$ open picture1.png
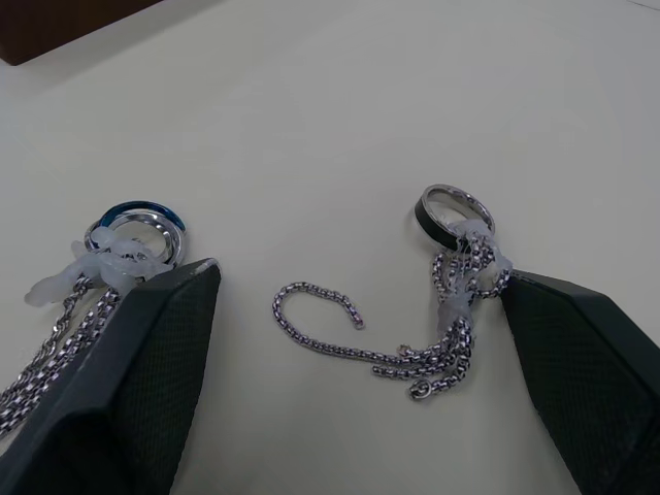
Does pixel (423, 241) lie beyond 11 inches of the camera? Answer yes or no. no
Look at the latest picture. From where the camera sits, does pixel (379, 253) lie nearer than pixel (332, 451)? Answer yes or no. no
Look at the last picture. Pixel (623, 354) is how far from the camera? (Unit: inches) 2.4 inches
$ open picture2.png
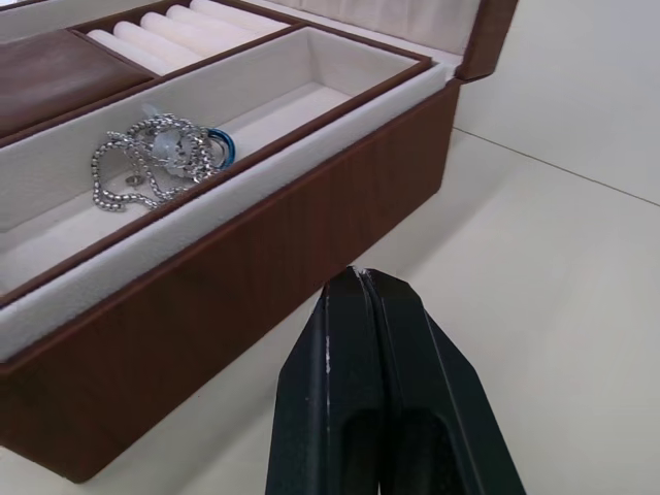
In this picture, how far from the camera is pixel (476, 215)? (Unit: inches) 7.5 inches
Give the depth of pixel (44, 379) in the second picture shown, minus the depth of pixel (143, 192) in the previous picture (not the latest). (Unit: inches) -1.0 inches
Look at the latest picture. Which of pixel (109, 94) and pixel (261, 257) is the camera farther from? pixel (109, 94)
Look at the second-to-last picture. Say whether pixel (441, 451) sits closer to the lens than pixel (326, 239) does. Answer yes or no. yes
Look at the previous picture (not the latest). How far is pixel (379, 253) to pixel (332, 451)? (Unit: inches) 1.9 inches
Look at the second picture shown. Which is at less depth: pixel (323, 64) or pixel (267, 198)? pixel (267, 198)
